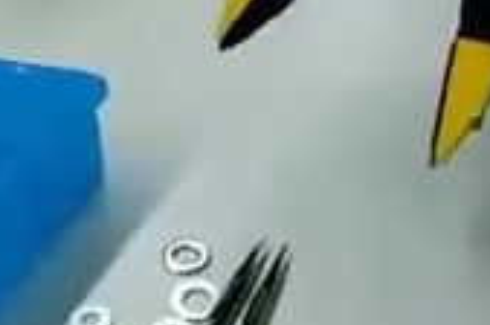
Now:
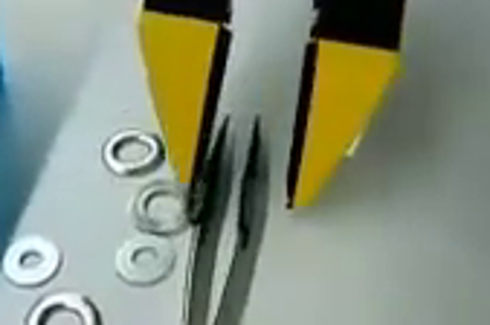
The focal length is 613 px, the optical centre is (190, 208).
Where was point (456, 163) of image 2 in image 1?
[439, 306]
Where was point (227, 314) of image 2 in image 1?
out of view
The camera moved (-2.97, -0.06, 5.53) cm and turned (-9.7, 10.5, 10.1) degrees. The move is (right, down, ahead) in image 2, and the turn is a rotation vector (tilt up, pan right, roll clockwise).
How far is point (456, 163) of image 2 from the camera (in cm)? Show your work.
Same point in image 1: (439, 306)
Lens distortion: too large to triangulate
Estimated depth ≈ 18.6 cm
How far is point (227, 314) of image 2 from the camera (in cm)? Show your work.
Same point in image 1: out of view, so can't triangulate
Estimated depth ≈ 15.4 cm
